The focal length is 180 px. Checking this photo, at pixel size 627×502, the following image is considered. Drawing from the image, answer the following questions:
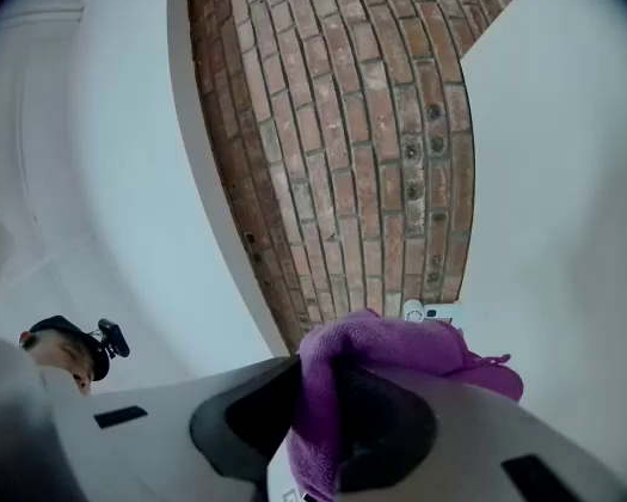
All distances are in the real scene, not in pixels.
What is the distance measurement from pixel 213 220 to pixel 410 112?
0.573 metres

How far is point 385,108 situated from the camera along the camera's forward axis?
0.344 metres

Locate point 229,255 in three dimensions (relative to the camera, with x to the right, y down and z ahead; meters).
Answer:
(-0.260, 0.010, 0.530)

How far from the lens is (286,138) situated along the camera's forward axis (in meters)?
0.447

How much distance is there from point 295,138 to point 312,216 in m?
0.222

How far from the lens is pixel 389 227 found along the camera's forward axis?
460 millimetres

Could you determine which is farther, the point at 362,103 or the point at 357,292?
the point at 357,292

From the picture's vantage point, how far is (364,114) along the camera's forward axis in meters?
0.365

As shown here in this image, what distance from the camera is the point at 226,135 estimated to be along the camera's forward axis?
49.1 centimetres

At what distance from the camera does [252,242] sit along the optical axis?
63.5 cm

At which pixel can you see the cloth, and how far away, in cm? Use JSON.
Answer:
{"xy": [387, 359], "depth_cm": 8.6}

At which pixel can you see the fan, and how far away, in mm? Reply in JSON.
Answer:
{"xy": [416, 311], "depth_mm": 499}

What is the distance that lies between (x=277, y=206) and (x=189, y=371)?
2.252 metres

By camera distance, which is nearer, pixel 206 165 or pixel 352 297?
pixel 206 165

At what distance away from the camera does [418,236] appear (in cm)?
44.1

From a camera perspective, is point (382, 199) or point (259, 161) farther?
point (259, 161)

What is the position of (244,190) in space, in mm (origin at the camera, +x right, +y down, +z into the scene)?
(-224, -199, 556)

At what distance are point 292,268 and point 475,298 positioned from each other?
0.568 metres

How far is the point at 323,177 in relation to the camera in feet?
1.522
